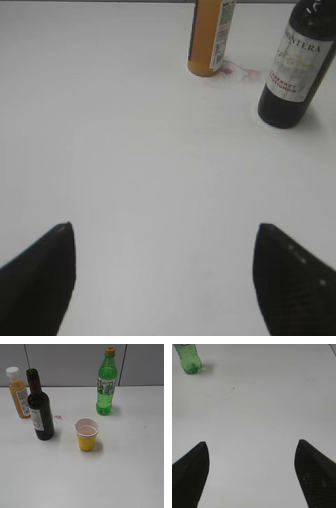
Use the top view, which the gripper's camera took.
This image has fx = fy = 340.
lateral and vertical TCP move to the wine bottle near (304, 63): 6.1 inches to the right, then 1.5 inches up
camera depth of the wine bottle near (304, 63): 14.8 inches
